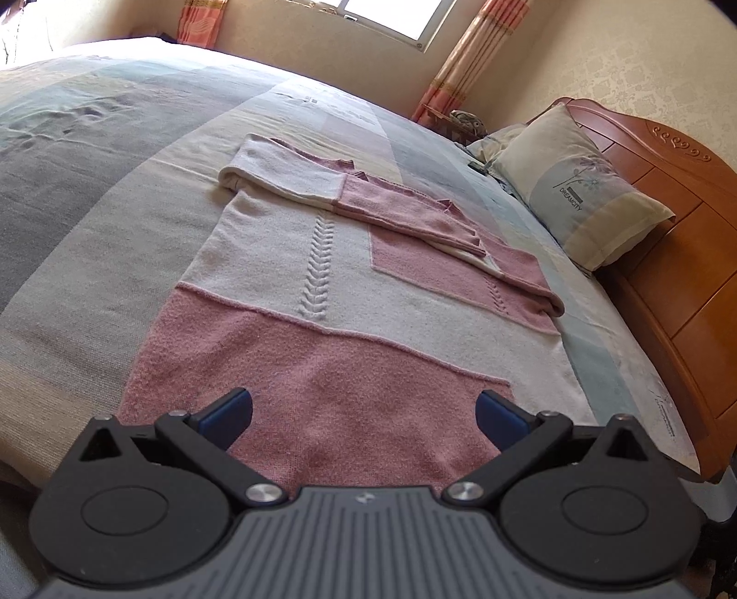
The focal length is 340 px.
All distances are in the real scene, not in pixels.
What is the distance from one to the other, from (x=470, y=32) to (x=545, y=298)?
2364 millimetres

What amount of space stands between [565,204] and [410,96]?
1.86 metres

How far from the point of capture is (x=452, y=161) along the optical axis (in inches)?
41.41

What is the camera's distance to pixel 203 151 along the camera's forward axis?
366mm

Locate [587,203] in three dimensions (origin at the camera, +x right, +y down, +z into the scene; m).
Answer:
(0.641, -0.311, 0.810)

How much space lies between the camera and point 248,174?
0.33 metres

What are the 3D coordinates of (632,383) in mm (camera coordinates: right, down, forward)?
(488, 131, 481)

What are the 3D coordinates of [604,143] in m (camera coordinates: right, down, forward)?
(1.006, -0.709, 1.064)

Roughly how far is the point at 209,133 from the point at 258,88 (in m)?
0.44

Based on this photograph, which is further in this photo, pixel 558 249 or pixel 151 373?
pixel 558 249

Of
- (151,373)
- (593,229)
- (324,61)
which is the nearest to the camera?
(151,373)

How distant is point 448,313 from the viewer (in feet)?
1.12

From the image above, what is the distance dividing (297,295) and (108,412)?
164 mm

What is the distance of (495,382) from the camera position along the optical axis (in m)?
0.30

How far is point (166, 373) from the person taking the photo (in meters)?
0.17

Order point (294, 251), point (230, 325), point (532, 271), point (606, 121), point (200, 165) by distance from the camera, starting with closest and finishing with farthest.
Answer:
point (230, 325) → point (294, 251) → point (200, 165) → point (532, 271) → point (606, 121)

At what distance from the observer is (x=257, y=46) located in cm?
183.9

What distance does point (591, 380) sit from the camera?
40.9 centimetres

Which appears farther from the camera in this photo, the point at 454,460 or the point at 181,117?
the point at 181,117

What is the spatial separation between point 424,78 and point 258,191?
2.44 meters

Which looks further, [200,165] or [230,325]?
[200,165]

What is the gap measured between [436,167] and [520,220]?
0.27 metres

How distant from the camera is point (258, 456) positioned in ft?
0.55
